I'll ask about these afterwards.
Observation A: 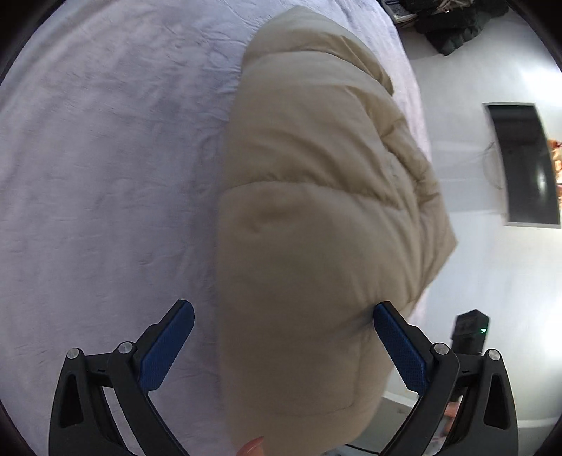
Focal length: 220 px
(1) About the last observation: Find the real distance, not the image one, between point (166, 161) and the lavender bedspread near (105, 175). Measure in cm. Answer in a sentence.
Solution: The distance is about 4.7 centimeters.
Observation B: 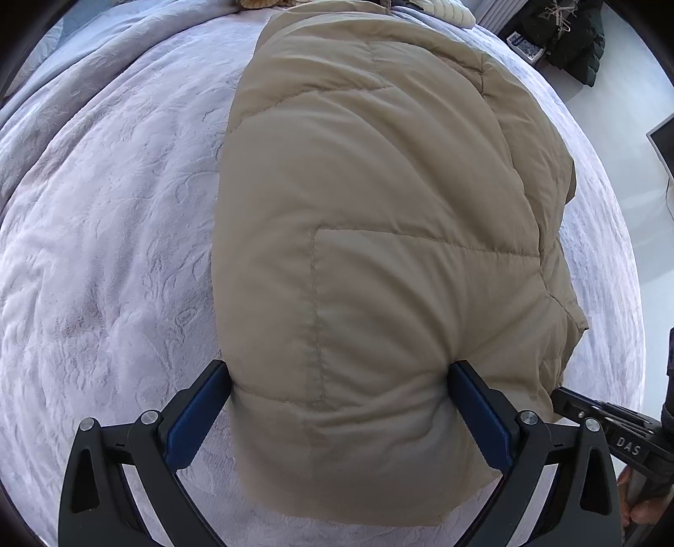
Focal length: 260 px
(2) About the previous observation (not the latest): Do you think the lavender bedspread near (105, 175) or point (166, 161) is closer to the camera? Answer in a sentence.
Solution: That's the lavender bedspread near (105, 175).
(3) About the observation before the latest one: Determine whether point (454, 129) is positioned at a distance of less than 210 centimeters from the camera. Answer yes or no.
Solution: yes
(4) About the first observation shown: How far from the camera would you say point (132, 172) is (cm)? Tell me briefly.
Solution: About 11.6 centimeters.
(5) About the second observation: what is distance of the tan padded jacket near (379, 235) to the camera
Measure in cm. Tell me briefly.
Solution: Close to 8.9 centimeters.
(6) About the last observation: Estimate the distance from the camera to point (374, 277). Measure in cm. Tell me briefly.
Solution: 8.6 centimeters.
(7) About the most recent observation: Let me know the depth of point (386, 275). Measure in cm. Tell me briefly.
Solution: About 8.7 centimeters from the camera.
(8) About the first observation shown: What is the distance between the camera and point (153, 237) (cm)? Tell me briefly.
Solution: 12.4 centimeters or so.
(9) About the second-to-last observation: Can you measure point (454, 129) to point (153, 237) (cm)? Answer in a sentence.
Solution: The distance is about 162.5 centimeters.
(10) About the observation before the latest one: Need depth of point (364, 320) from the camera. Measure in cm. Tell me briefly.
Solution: Maybe 10.4 centimeters.
